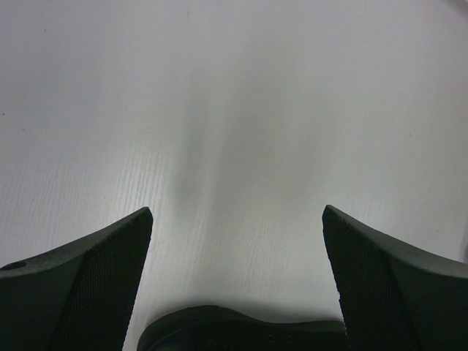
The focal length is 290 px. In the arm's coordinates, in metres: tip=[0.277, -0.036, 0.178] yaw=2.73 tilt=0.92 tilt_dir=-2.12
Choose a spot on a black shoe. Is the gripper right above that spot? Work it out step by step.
Black shoe: at (210, 328)
Where the gripper would land: (210, 197)
Error right in the picture ≈ -0.002 m
Error up in the picture ≈ -0.131 m
Picture right, in the arm's axes = (cos(yaw), sin(yaw)) = (cos(2.73), sin(2.73)) = (-0.916, 0.400)
Picture up, in the arm's axes = (-sin(yaw), cos(yaw)) = (-0.400, -0.916)
Move = error right × picture right + error up × picture up = -0.002 × (-0.916, 0.400) + (-0.131) × (-0.400, -0.916) = (0.054, 0.119) m
Target = tip + move = (0.277, -0.036) + (0.054, 0.119) = (0.331, 0.083) m
Distance to move = √(0.054² + 0.119²) = 0.131 m
Lined up (within 0.02 m)? 0.131 ≥ 0.02, so no
